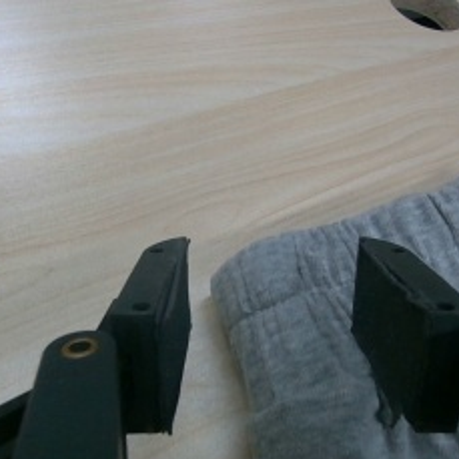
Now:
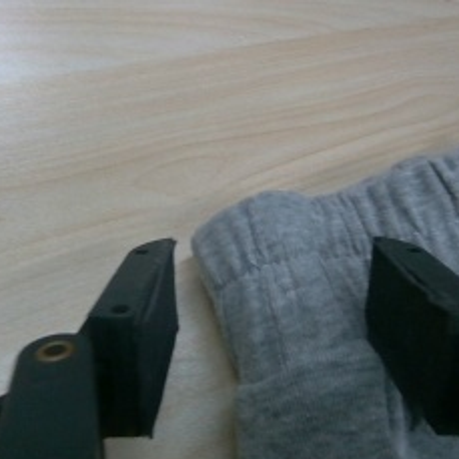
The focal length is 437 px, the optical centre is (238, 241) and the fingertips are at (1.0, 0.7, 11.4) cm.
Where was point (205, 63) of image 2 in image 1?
[222, 115]
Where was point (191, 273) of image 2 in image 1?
[209, 311]
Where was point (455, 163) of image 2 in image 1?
[451, 197]
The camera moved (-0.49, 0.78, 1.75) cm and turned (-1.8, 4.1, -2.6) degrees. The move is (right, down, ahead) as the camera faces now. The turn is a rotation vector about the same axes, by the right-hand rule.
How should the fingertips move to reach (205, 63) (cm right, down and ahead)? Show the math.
In image 1: (222, 115)
Lens distortion: small
Corrected for the turn = (222, 115) rotated by (1.8, -4.1, 2.6) degrees = (196, 98)
Parallax in y = 98 − 63 = 35 px
Pixels from centre = 98 − 241 = -143 px
Depth = (focal length × move down − pixels from centre × move ahead) ÷ parallax = (437 × 0.78 − (-143) × 1.75) ÷ 35 = (340.86 − (-250.25)) ÷ 35 = 591.11 ÷ 35 = 16.9 cm
Right of the camera = (x − centre x) × depth ÷ focal length = (205 − 238) × 16.9 ÷ 437 = -1.3 cm
Down from the camera = (y − centre y) × depth ÷ focal length = (63 − 241) × 16.9 ÷ 437 = -6.9 cm
From the fingertips = (right, down, depth) − fingertips = (-1.3, -6.9, 16.9) − (1.0, 0.7, 11.4) = (-2.3, -7.6, 5.5) cm
Would the fingertips close on that exact spot? no
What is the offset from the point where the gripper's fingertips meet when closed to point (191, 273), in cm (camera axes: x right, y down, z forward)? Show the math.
In image 1: (209, 311)
Lens distortion: small
Corrected for the turn = (209, 311) rotated by (1.8, -4.1, 2.6) degrees = (175, 295)
Parallax in y = 295 − 273 = 22 px
Pixels from centre = 295 − 241 = 54 px
Depth = (focal length × move down − pixels from centre × move ahead) ÷ parallax = (437 × 0.78 − 54 × 1.75) ÷ 22 = (340.86 − 94.5) ÷ 22 = 246.36 ÷ 22 = 11.2 cm
Right of the camera = (x − centre x) × depth ÷ focal length = (191 − 238) × 11.2 ÷ 437 = -1.2 cm
Down from the camera = (y − centre y) × depth ÷ focal length = (273 − 241) × 11.2 ÷ 437 = 0.8 cm
From the fingertips = (right, down, depth) − fingertips = (-1.2, 0.8, 11.2) − (1.0, 0.7, 11.4) = (-2.2, 0.1, -0.2) cm
Would the fingertips close on that exact spot? maybe
